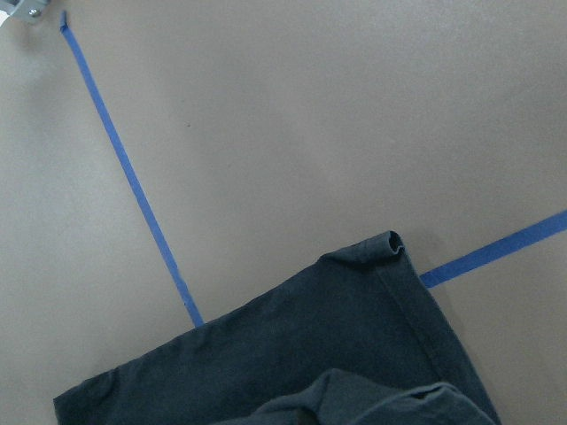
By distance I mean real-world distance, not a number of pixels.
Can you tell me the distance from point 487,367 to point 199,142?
257mm

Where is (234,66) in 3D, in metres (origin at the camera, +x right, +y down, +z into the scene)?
(-0.038, -0.111, 0.313)

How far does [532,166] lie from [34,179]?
438 mm

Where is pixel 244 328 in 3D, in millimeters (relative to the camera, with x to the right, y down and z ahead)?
(-31, 89, 310)

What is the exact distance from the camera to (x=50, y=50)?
0.40m

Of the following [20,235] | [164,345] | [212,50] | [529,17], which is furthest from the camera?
[20,235]

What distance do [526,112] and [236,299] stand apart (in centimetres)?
23.4

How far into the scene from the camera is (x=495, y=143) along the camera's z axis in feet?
0.79

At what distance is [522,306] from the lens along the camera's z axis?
23.9cm

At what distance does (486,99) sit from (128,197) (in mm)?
290

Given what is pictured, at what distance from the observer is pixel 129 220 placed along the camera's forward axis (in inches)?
14.35

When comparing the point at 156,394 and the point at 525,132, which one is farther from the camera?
the point at 156,394

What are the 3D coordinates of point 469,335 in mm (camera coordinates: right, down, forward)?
(114, 76, 252)

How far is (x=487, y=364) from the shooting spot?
0.25 metres

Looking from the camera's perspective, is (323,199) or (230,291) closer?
(323,199)

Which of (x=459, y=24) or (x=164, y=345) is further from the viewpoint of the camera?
(x=164, y=345)

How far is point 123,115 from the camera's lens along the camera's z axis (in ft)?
1.19

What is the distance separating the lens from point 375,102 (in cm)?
27.0

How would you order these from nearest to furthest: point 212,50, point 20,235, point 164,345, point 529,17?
point 529,17 < point 212,50 < point 164,345 < point 20,235

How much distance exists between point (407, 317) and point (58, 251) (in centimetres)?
33.7

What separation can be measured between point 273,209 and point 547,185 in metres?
0.17

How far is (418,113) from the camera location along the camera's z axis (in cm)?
25.9

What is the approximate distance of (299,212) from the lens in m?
0.30
